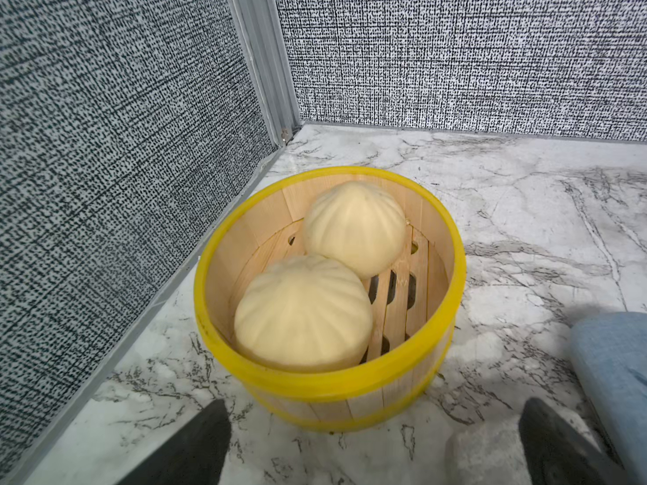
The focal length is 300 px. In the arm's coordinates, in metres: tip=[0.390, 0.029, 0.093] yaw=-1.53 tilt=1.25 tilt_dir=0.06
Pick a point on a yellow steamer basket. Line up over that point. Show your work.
Yellow steamer basket: at (329, 384)
Going straight down, the gripper lands at: (374, 467)
Gap right in the image: about -0.017 m
Gap up in the image: about 0.018 m
Image right, in the arm's axes = (cos(yaw), sin(yaw)) = (cos(-1.53), sin(-1.53)) = (0.041, -0.999)
Image up, in the arm's axes = (-sin(yaw), cos(yaw)) = (0.999, 0.041)
Move = gap right * image right + gap up * image up = -0.017 * (0.041, -0.999) + 0.018 * (0.999, 0.041) = (0.017, 0.018) m
New position = tip + move = (0.390, 0.029) + (0.017, 0.018) = (0.407, 0.047) m
Length of the move = sqrt(0.017^2 + 0.018^2) = 0.025 m
Already lined up (within 0.02 m)? 0.025 >= 0.02, so no
